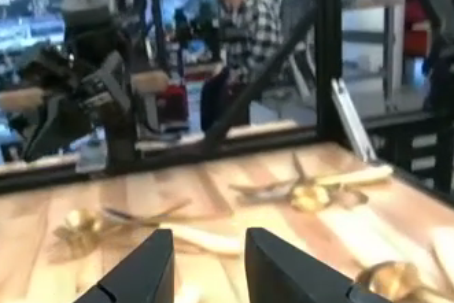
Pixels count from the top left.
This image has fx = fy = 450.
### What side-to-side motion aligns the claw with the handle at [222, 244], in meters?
right by 0.049m

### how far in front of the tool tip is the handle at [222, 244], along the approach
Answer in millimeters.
roughly 334mm

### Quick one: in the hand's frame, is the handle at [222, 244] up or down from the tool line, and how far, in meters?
down by 0.186m

